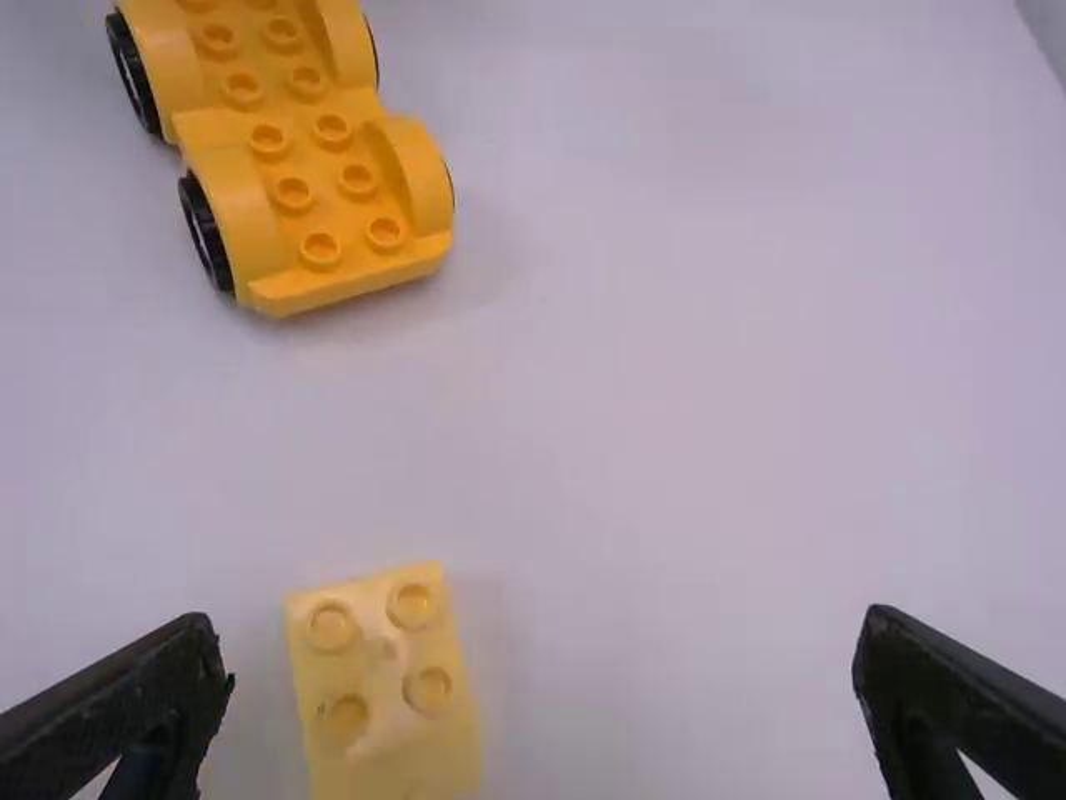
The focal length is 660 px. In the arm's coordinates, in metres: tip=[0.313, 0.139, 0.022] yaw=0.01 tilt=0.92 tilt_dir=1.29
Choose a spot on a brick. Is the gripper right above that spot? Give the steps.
Brick: pixel (392, 747)
Going straight down, the gripper lands at: (468, 660)
Offset right in the image ~ -0.014 m
Offset up in the image ~ -0.015 m
Image right, in the arm's axes = (cos(yaw), sin(yaw)) = (cos(0.01), sin(0.01)) = (1.000, 0.010)
Image up, in the arm's axes = (-sin(yaw), cos(yaw)) = (-0.010, 1.000)
Move = offset right * image right + offset up * image up = -0.014 * (1.000, 0.010) + (-0.015) * (-0.010, 1.000) = (-0.014, -0.015) m
Goal = tip + move = (0.313, 0.139) + (-0.014, -0.015) = (0.299, 0.124) m
Distance to move = sqrt((-0.014)**2 + (-0.015)**2) = 0.021 m
Lined up (within 0.02 m)? 0.021 >= 0.02, so no
